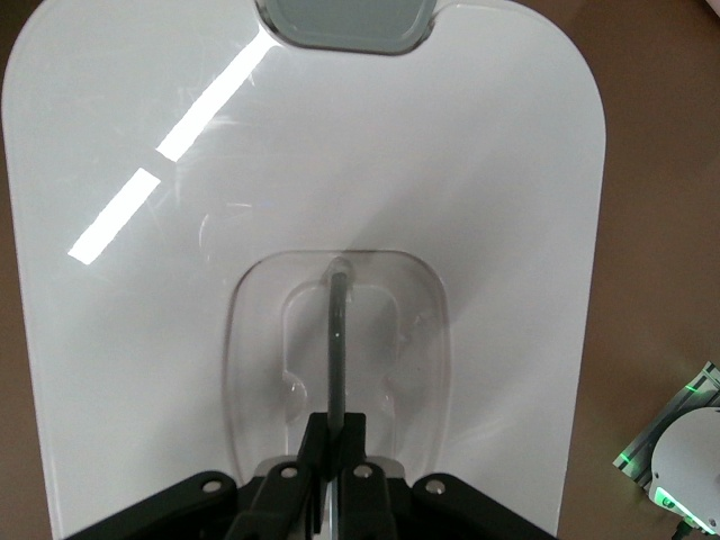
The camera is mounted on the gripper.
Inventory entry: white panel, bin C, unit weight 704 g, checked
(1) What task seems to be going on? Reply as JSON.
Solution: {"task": "gripping the upright part on a white panel, perhaps to lift it"}
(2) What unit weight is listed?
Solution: The listed unit weight is 704 g.
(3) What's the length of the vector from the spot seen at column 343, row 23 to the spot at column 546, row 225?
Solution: 11.7 cm.
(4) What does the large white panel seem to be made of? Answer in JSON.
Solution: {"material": "glossy plastic"}
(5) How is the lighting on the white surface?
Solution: Bright, with glare streaks
